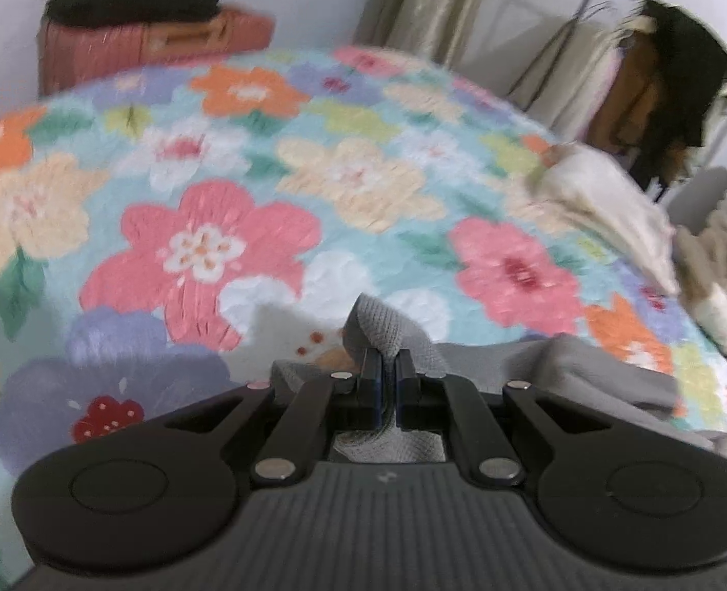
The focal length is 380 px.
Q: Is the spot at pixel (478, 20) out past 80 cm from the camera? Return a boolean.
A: True
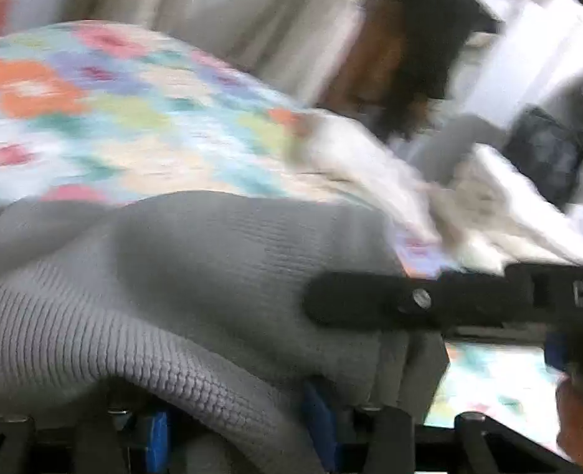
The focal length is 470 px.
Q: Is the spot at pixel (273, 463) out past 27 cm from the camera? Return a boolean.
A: False
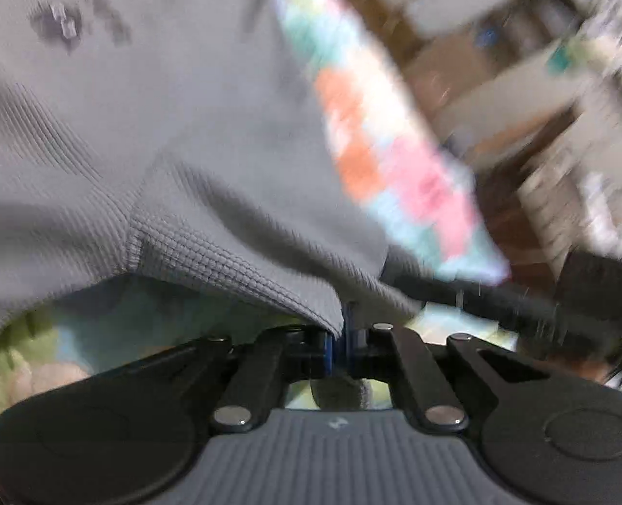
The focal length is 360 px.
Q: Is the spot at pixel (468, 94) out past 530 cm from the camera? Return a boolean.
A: False
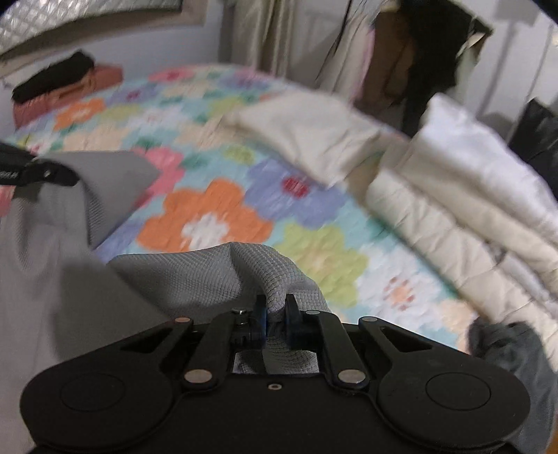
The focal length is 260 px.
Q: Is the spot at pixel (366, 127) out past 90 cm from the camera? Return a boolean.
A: False
